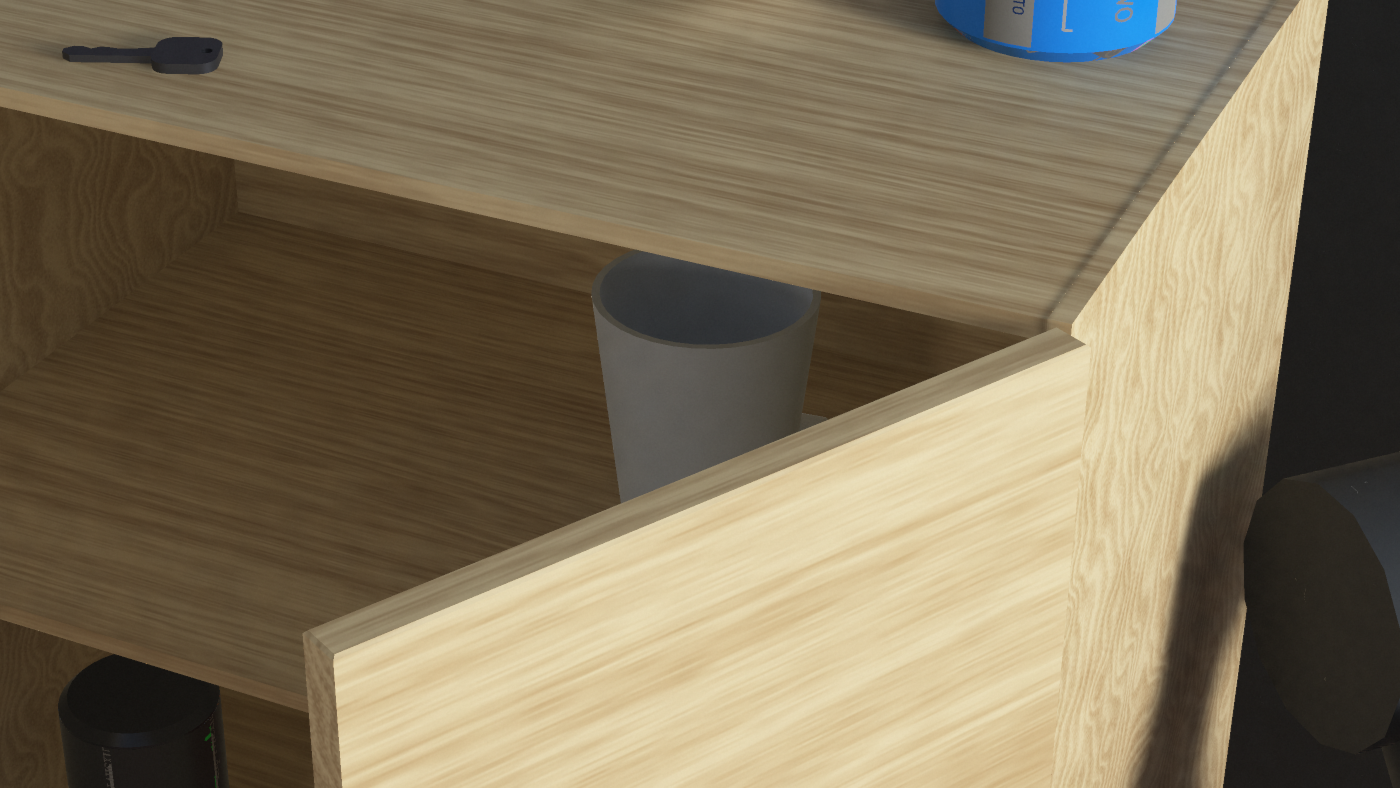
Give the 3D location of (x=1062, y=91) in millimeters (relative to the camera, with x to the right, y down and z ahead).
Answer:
(120, -100, 924)

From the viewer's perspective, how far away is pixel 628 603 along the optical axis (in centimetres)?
70.6

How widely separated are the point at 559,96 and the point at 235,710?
0.52 metres

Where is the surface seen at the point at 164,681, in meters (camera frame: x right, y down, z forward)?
(-0.222, 0.119, 1.160)

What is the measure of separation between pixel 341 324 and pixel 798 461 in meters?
0.54

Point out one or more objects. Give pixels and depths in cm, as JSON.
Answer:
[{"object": "key", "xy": [159, 56], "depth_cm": 93.3}]

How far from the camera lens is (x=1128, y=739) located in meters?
1.00

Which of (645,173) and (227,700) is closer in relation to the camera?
(645,173)

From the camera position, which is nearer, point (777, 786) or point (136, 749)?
point (777, 786)

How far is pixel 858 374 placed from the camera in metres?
1.19

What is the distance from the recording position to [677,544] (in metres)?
0.71

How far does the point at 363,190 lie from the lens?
4.198ft

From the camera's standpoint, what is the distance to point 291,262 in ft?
4.18

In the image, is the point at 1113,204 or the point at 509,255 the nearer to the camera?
the point at 1113,204

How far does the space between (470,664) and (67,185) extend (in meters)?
0.57

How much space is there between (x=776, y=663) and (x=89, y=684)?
1.611 feet

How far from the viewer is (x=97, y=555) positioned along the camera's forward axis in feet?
3.51

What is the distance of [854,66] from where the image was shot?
0.94 meters
